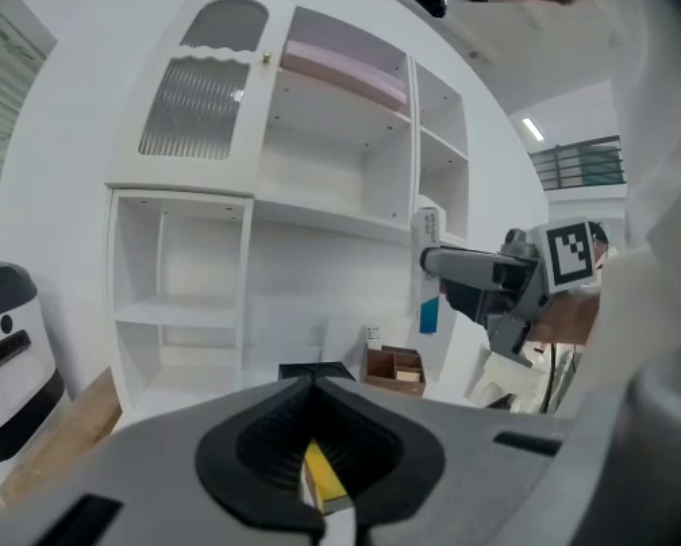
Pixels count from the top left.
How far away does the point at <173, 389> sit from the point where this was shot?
38.7 cm
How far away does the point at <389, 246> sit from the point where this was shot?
83.6 cm
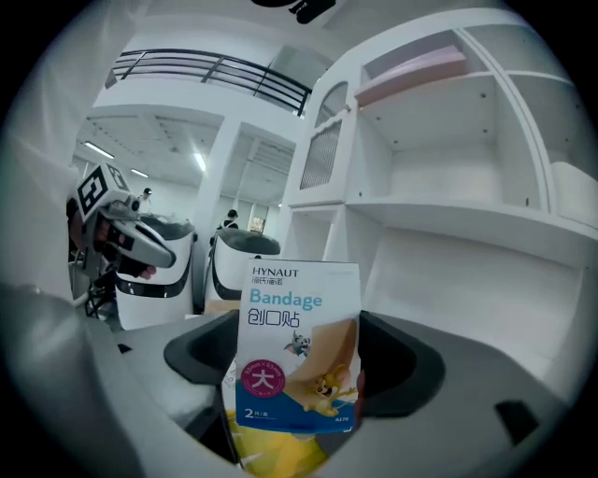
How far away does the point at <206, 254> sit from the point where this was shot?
130.8 cm
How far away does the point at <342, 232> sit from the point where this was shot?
35.7 cm
